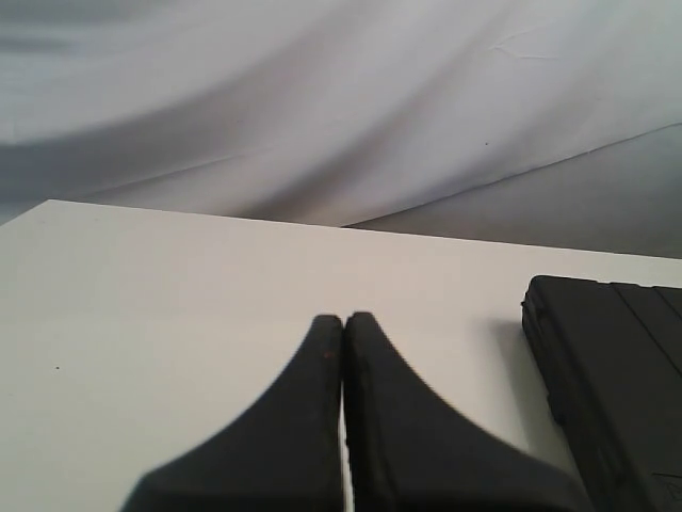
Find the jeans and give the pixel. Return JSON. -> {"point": null}
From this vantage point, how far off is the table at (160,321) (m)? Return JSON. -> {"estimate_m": 0.50}
